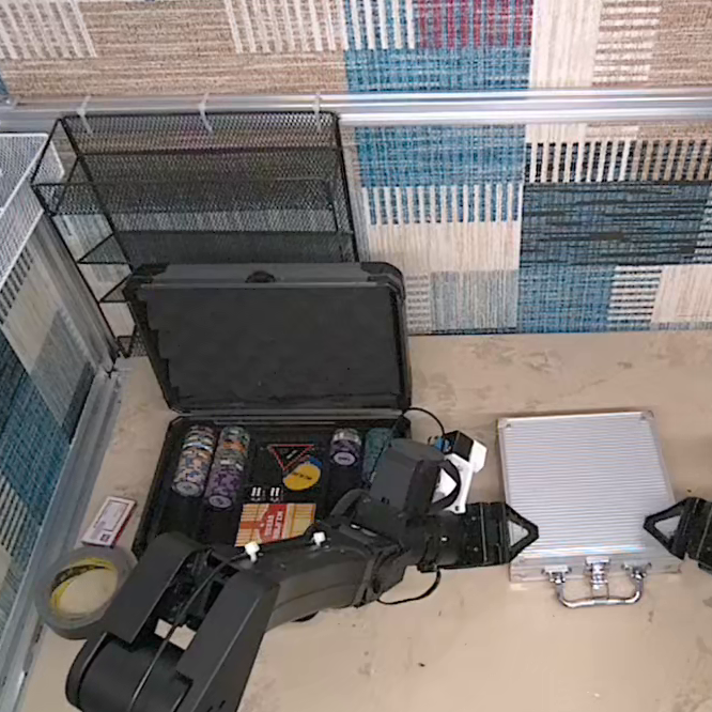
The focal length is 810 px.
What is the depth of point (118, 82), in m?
0.939
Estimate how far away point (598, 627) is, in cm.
94.4
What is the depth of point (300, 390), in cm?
106.3
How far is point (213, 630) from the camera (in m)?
0.509
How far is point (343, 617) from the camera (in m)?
0.952
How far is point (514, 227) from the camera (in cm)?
112.9
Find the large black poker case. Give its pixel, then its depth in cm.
(278, 389), 106.9 cm
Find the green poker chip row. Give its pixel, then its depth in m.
(377, 448), 1.054 m
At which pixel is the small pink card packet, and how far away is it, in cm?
(111, 516), 102.7 cm
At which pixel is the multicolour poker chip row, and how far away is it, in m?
(211, 458), 1.052 m
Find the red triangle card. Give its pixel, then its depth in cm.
(288, 454), 107.5 cm
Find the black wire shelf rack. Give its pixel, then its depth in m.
(121, 199), 1.076 m
